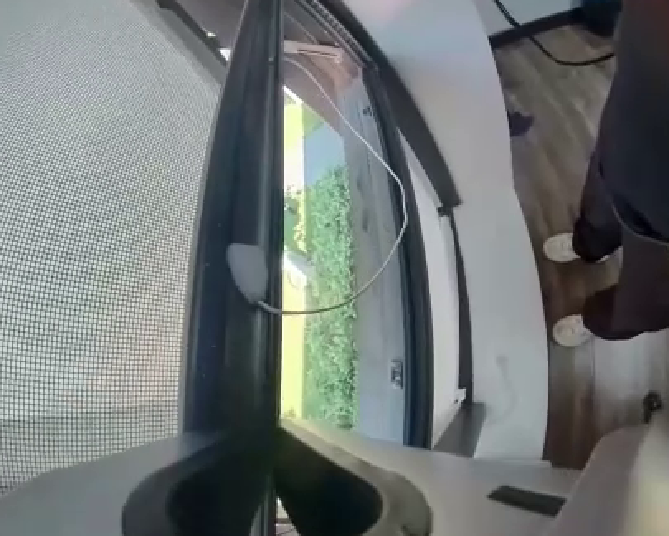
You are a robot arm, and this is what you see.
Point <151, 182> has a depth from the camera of 11.6 inches.
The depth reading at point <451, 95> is 26.1 inches.
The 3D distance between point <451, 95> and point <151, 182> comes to 31.8 inches.
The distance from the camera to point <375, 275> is 16.3 inches.
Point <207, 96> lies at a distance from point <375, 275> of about 19.7 inches.
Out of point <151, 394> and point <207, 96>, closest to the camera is point <151, 394>.
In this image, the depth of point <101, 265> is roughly 8.3 inches.
